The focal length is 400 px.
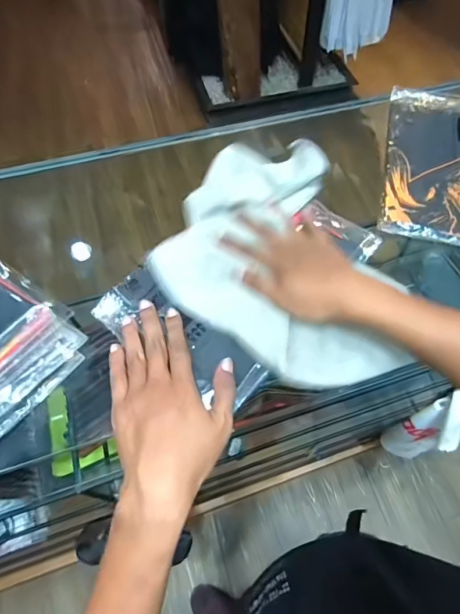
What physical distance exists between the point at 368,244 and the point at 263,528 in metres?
1.198

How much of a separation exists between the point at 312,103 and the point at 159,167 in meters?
0.982

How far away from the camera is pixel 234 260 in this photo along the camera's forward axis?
1.500 ft

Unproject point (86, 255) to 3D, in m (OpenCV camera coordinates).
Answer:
(-0.858, -0.313, 2.477)

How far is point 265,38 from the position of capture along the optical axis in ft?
7.505

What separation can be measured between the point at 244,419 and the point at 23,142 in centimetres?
199.7

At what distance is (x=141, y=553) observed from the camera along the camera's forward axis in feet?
1.045

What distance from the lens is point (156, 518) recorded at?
32.6 centimetres

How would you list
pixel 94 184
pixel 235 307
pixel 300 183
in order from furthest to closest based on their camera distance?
pixel 94 184 → pixel 300 183 → pixel 235 307

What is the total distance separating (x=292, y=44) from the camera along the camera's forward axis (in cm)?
226.7

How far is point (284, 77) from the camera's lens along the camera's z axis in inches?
95.21

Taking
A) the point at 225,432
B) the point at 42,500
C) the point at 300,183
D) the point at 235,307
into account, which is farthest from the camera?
the point at 42,500

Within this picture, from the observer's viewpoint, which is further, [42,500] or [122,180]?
[122,180]

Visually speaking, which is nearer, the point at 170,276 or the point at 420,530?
the point at 170,276

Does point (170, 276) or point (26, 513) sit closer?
point (170, 276)

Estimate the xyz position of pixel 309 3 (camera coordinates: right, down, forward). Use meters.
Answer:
(0.425, -1.618, 2.047)

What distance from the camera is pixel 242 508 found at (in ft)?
4.522

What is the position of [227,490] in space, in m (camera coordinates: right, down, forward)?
(-0.006, 0.543, 1.219)

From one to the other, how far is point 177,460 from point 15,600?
54.17 inches

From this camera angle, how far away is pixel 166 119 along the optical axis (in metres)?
2.340

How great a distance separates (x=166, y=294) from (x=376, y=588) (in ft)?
1.061

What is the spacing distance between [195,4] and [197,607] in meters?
2.687

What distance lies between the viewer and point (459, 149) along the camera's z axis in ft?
1.819
